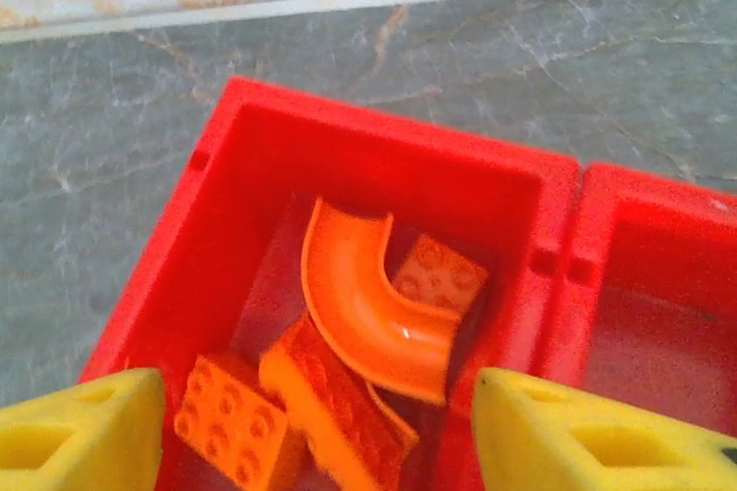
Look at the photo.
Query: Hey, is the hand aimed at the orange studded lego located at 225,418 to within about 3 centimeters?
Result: Nope
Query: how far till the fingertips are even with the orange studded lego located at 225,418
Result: 5.6 centimeters
